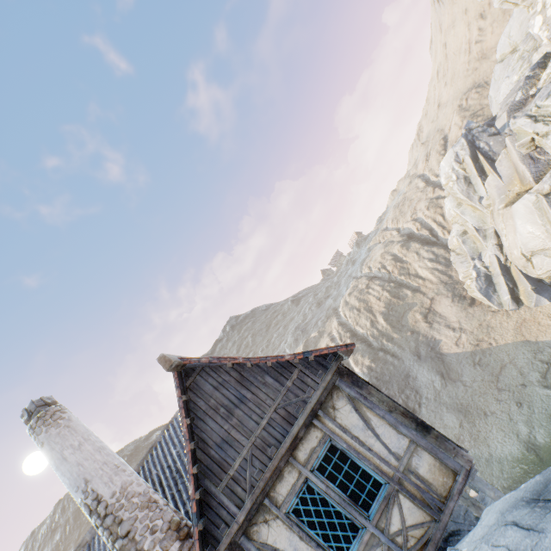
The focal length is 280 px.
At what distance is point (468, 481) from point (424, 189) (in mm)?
45712

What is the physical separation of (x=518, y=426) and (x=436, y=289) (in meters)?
16.6

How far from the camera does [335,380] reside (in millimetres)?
5949

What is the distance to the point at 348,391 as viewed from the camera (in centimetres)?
587

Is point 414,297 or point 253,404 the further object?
point 414,297

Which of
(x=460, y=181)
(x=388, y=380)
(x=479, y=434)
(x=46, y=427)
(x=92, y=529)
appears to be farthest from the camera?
(x=388, y=380)

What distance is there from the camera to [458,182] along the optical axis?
89.8 ft

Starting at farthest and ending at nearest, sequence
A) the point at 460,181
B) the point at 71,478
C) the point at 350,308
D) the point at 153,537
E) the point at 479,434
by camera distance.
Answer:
the point at 350,308, the point at 460,181, the point at 479,434, the point at 71,478, the point at 153,537

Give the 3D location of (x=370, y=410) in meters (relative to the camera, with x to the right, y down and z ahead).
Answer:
(1.99, 2.81, 5.75)

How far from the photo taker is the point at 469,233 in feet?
92.5

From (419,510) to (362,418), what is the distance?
177 cm

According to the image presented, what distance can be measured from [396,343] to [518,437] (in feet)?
51.4

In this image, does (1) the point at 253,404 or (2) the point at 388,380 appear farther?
(2) the point at 388,380

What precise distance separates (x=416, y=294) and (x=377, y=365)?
32.6ft

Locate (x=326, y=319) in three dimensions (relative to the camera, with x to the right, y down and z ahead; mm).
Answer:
(10244, 8867, 55094)

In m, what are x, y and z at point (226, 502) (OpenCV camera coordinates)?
(-0.93, 4.33, 5.26)

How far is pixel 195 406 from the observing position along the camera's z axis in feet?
19.4

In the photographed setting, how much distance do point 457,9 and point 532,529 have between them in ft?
233

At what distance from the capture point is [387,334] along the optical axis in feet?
112

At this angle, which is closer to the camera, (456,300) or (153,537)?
(153,537)

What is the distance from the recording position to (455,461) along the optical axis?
17.5 feet

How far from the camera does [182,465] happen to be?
7.20 meters

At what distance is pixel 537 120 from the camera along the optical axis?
61.4 ft
